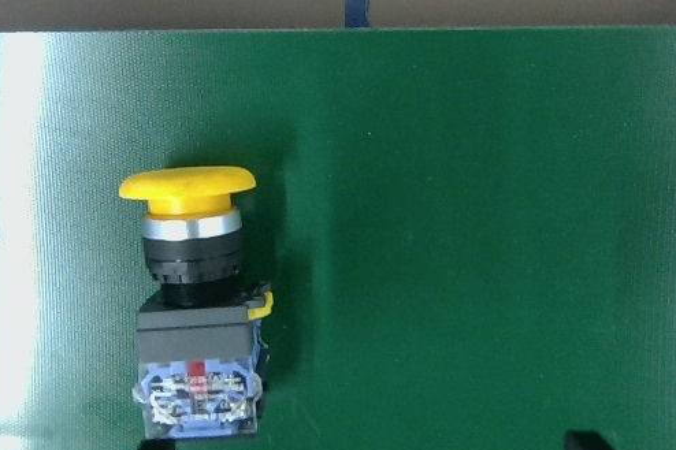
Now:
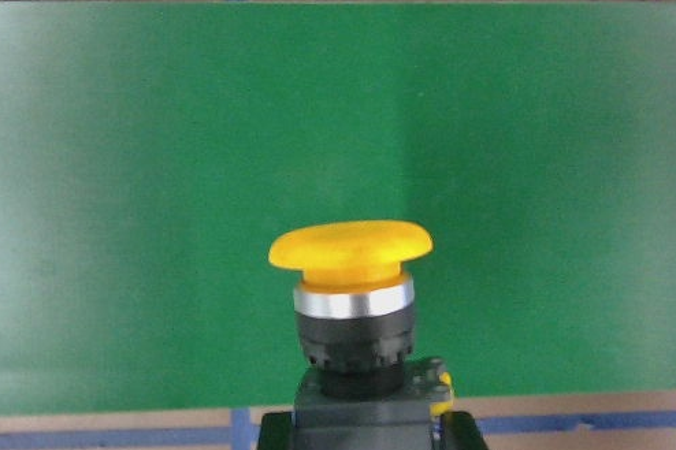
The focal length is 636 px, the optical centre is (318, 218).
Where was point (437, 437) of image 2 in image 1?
on the gripper
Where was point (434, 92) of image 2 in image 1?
[605, 131]
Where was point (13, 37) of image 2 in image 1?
[138, 72]
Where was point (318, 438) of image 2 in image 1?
moved
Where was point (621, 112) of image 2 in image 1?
out of view
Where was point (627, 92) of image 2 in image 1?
out of view
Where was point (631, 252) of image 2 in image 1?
out of view
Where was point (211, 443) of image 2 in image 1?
out of view
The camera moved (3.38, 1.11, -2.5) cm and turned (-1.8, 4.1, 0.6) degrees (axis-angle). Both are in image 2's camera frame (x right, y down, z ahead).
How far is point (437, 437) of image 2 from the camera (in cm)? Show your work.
Match in image 1: it moves with the camera, so can't triangulate
Depth ≈ 14.8 cm
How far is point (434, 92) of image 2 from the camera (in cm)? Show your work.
Match in image 1: (605, 131)
Lens distortion: small
Corrected for the turn = (605, 131) rotated by (1.8, -4.1, -0.6) degrees = (552, 111)
Disparity in x = 552 - 434 = 118 px
Pixels from centre = 552 - 318 = 234 px
Depth = (focal length × move right - pixels from centre × move ahead) / disparity = (636 × 3.38 - 234 × (-2.5)) / 118 = (2149.68 - (-585)) / 118 = 2734.68 / 118 = 23.2 cm
